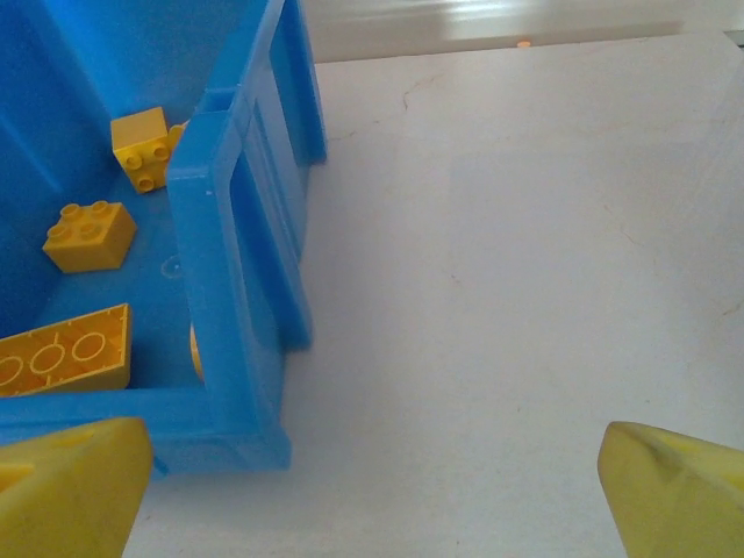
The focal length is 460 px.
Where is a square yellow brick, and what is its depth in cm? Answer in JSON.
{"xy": [143, 148], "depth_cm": 26.3}
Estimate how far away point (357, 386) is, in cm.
18.6
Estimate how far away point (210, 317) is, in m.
0.110
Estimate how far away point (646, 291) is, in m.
0.201
